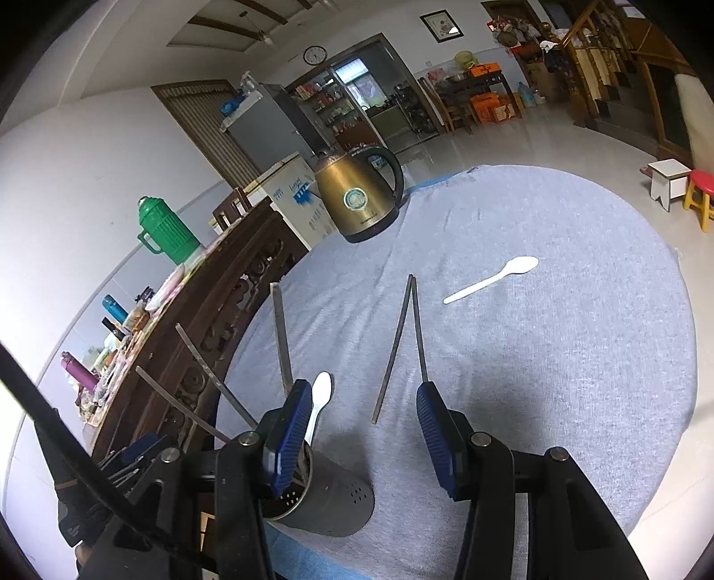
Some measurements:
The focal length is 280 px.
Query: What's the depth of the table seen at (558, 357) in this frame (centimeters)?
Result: 22.1 centimeters
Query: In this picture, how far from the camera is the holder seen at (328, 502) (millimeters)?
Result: 178 millimeters
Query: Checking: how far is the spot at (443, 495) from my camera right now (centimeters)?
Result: 19.9 centimeters
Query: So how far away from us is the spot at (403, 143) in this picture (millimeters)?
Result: 3946 millimeters
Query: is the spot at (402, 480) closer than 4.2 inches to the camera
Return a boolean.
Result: false
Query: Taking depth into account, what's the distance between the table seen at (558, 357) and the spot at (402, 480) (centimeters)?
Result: 19.7 centimeters
